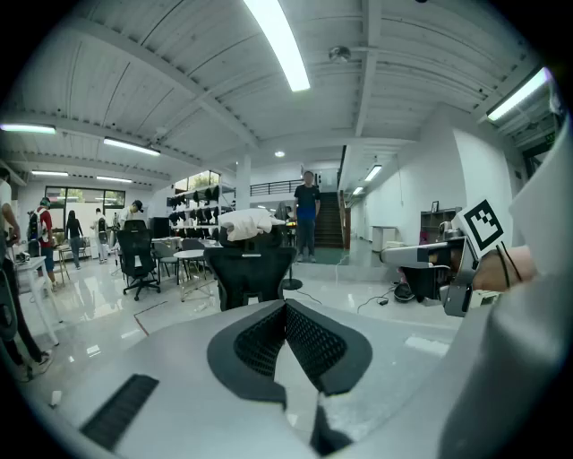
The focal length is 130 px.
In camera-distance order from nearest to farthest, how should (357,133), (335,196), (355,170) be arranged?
(357,133) < (355,170) < (335,196)

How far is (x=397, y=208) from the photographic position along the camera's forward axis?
2.908 m

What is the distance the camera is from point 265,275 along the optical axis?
2.700ft

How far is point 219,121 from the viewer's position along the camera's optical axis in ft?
6.058

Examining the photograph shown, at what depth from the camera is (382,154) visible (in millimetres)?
2772

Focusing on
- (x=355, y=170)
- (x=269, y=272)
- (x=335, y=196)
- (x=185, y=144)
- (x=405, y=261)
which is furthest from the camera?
(x=335, y=196)

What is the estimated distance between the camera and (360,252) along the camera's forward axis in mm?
3430

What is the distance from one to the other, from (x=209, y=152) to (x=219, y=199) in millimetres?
1563

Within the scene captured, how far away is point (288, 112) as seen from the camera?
1780mm

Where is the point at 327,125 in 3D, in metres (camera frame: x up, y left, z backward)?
(1.906, -0.748, -2.063)

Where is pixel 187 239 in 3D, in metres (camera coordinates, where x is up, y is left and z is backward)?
(-0.179, 1.800, -2.148)

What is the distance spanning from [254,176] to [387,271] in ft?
17.466

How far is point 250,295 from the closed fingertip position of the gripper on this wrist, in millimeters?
903

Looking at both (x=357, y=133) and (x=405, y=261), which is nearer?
(x=405, y=261)

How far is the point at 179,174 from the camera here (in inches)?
134.89

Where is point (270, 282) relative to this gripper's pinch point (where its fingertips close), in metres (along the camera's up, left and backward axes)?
(-0.303, 0.112, -0.763)

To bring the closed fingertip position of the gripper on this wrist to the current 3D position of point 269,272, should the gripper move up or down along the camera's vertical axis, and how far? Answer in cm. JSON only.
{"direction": "down", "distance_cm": 20.7}

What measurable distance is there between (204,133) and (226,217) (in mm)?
2806

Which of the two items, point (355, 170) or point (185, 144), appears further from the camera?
point (355, 170)

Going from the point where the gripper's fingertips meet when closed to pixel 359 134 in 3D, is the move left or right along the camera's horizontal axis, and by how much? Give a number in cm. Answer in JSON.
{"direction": "right", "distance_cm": 129.3}

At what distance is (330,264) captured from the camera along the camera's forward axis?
2659mm

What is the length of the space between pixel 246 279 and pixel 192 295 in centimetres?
159.2

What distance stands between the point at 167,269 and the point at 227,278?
2.519 meters

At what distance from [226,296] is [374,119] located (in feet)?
10.170

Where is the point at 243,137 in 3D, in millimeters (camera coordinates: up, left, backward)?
(1736, 811, -2188)

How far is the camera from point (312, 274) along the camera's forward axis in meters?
2.649

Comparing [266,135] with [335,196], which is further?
[335,196]
